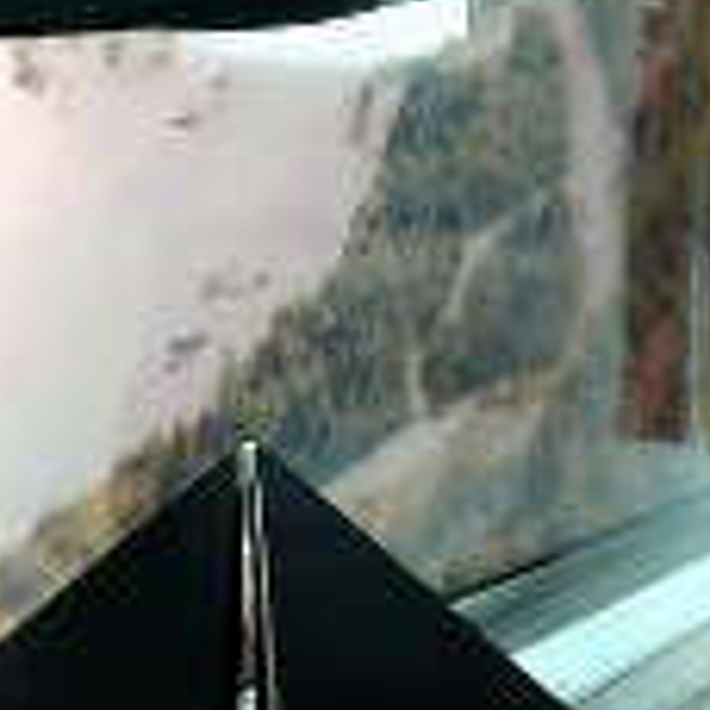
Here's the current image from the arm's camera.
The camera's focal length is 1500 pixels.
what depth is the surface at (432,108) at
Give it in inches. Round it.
Around 24 in.

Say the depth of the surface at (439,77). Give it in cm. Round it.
Around 62 cm.

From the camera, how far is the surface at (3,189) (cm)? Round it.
Around 43 cm.

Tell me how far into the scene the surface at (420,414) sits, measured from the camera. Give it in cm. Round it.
Around 63 cm.

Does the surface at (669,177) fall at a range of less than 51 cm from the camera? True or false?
False.

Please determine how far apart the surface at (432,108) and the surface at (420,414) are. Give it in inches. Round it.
Around 5 in.

